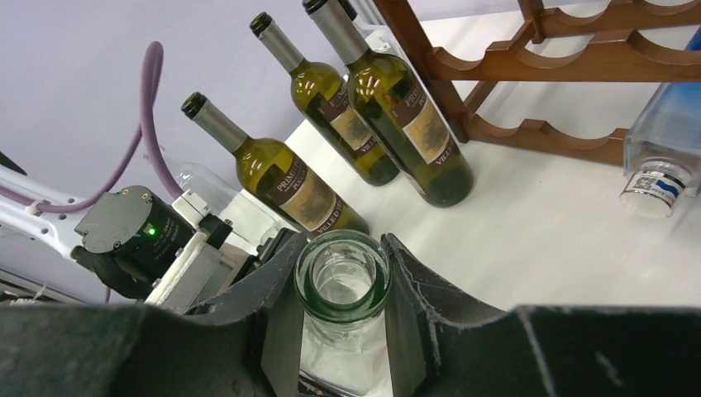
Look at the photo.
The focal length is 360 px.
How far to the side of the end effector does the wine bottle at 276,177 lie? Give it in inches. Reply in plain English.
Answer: Lining my fingers up with the wine bottle at 276,177 takes a sideways move of 3.2 inches to the left.
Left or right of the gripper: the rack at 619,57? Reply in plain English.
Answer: To grasp the rack at 619,57, the jaws have to slide right.
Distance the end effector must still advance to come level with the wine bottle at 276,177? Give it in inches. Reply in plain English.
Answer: The forward distance from the fingertips along the gripper's axis to the wine bottle at 276,177 is 7.7 inches.
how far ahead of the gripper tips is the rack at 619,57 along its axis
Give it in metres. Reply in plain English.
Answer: Projected onto the approach axis, the distance from the fingertips to the rack at 619,57 comes to 0.171 metres.
